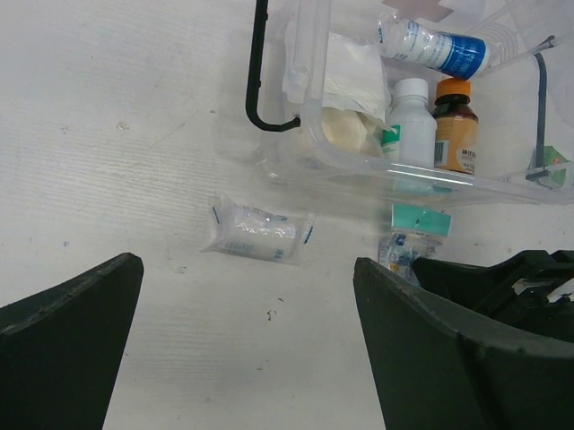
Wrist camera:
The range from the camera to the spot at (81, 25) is 0.28 m.
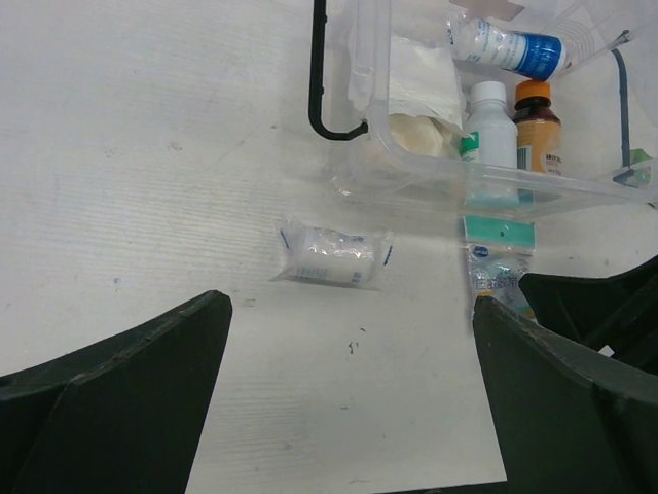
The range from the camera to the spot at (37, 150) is 0.30 m.
